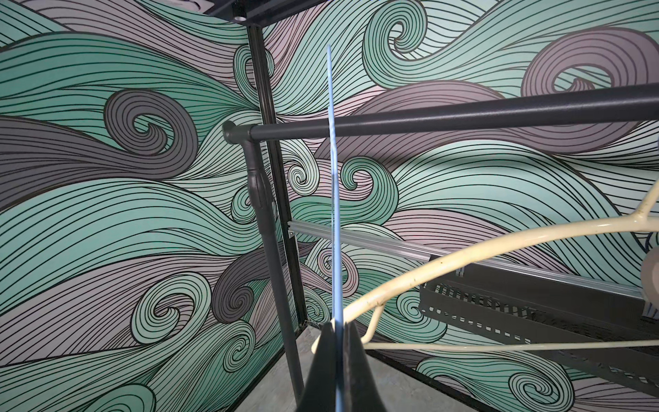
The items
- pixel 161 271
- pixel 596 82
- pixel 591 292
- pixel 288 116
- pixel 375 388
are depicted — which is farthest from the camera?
pixel 288 116

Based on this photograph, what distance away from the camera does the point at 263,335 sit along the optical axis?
82.8 centimetres

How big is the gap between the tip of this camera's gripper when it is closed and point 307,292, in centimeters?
82.5

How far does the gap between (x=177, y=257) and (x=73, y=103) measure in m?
0.321

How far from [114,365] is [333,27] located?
80.0 centimetres

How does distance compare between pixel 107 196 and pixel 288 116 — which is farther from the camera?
pixel 288 116

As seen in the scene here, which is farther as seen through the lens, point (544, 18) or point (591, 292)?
point (591, 292)

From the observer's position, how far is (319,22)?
527mm

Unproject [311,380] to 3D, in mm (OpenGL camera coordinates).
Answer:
(-7, -47, -66)

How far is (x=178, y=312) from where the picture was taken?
0.558m

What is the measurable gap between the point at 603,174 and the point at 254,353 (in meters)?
0.988

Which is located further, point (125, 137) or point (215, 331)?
point (215, 331)

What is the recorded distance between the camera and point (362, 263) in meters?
0.703

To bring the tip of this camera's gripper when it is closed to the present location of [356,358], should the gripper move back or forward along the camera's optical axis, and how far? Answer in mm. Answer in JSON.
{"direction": "back", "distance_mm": 22}

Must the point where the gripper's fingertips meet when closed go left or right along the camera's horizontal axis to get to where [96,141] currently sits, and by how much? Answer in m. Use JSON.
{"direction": "left", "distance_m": 0.414}

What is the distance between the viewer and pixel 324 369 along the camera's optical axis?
6.9 centimetres

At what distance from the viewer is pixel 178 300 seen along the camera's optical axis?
0.557 meters

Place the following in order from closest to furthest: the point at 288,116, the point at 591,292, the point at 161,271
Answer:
1. the point at 591,292
2. the point at 161,271
3. the point at 288,116

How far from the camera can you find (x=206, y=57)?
0.532 meters

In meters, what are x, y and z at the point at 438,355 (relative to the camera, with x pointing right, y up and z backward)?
(0.287, -0.397, -0.647)

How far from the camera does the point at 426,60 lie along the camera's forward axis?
444mm

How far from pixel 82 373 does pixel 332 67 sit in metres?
0.753

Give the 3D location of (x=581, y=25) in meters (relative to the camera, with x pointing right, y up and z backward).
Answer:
(0.358, 0.242, -0.335)

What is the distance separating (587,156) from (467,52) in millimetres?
257

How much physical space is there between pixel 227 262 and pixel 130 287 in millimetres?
218

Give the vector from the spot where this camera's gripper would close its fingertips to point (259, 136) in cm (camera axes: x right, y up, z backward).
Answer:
(-9.0, 12.6, -17.9)

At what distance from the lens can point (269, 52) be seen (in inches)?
24.45
